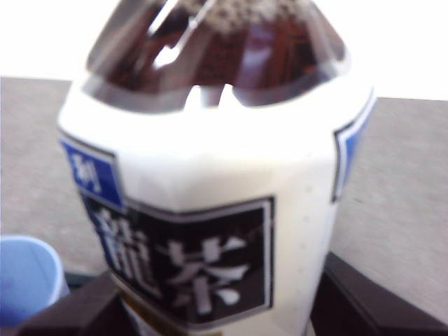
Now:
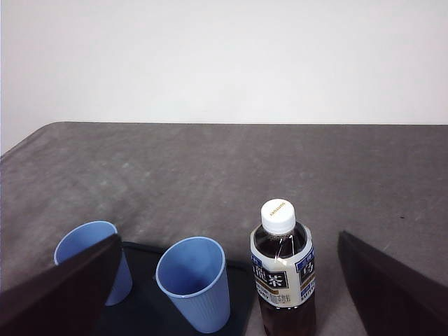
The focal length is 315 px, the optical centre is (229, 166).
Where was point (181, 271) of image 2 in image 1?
out of view
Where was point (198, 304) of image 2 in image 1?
out of view
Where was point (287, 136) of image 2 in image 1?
hidden
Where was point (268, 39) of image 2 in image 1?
out of view
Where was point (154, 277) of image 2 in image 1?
out of view
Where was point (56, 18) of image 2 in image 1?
out of view
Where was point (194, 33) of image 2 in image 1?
out of view
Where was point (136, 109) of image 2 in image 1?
out of view
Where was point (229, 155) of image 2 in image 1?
hidden
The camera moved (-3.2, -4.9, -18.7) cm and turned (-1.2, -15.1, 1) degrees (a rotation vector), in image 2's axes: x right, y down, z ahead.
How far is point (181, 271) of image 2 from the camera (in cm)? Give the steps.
Match in image 1: out of view, so can't triangulate
Depth by eye ≈ 41.1 cm
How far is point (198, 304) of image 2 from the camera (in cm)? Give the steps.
Match in image 1: out of view, so can't triangulate
Depth by eye ≈ 35.1 cm
